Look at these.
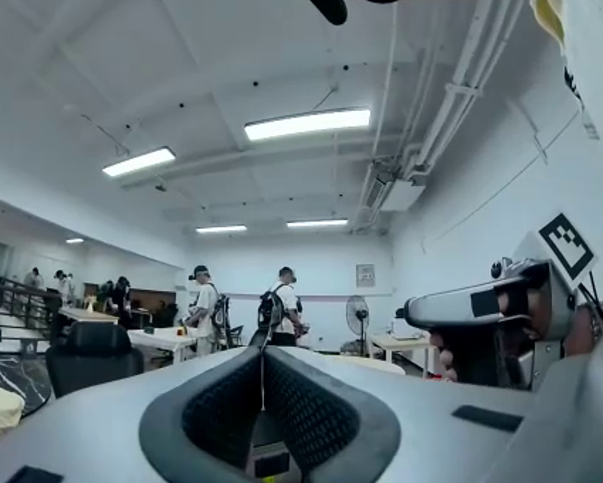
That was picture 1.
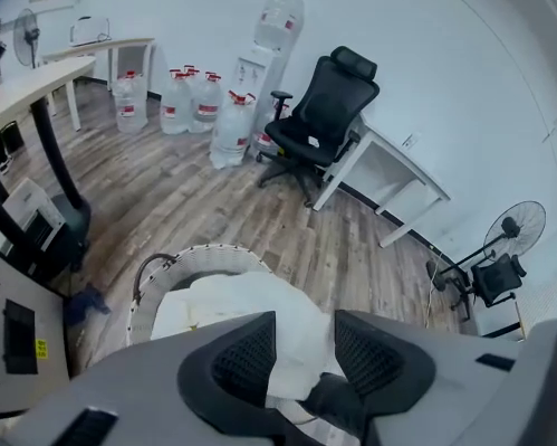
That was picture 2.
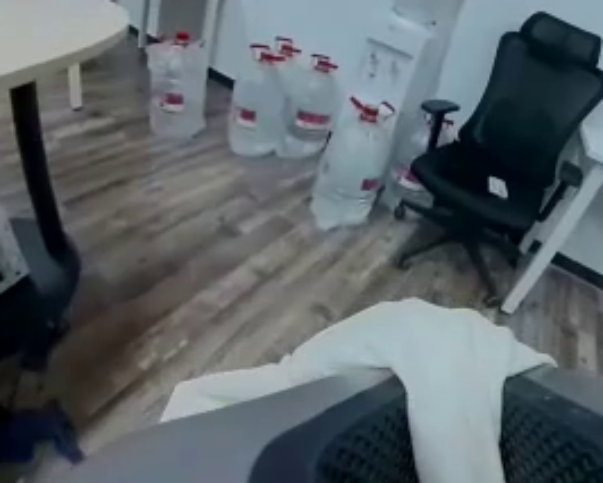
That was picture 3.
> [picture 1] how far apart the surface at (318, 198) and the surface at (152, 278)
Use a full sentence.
The estimated distance from the surface at (152, 278) to the surface at (318, 198) is 5.66 m.
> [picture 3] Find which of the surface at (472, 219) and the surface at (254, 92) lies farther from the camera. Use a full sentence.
Given the surface at (472, 219) and the surface at (254, 92), the farther one from the lens is the surface at (254, 92).
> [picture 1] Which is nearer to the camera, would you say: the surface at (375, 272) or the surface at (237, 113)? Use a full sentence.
In the depth comparison of the surface at (375, 272) and the surface at (237, 113), the closer one is the surface at (237, 113).
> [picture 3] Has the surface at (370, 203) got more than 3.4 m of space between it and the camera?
nope
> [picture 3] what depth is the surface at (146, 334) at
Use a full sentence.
By my estimate, the surface at (146, 334) is 1.20 m from the camera.
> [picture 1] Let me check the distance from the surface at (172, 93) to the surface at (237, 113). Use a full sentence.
Going straight from the surface at (172, 93) to the surface at (237, 113) covers 1.04 m.
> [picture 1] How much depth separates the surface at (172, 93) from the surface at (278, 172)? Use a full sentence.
The additional distance from the camera to the surface at (278, 172), beyond the surface at (172, 93), is 1.89 m.
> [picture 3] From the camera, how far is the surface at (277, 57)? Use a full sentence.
The surface at (277, 57) sits 1.71 m from the camera.
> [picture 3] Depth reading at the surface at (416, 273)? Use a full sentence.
The depth at the surface at (416, 273) is 1.48 m.
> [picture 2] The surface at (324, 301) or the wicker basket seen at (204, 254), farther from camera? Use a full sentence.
Between the surface at (324, 301) and the wicker basket seen at (204, 254), the object deeper in the scene is the surface at (324, 301).
